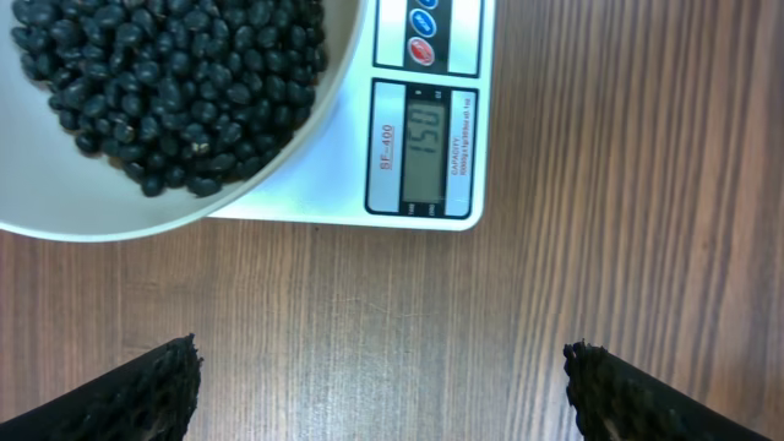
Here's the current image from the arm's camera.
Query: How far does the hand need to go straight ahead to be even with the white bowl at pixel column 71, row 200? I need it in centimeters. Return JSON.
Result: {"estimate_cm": 6.3}
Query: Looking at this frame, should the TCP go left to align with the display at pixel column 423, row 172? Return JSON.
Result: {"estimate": false}
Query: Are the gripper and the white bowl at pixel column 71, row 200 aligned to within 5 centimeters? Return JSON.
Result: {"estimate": false}
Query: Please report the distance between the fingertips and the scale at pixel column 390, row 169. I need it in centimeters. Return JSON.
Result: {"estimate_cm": 12.0}
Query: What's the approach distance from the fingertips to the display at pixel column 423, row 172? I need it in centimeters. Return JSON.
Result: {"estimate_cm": 12.1}
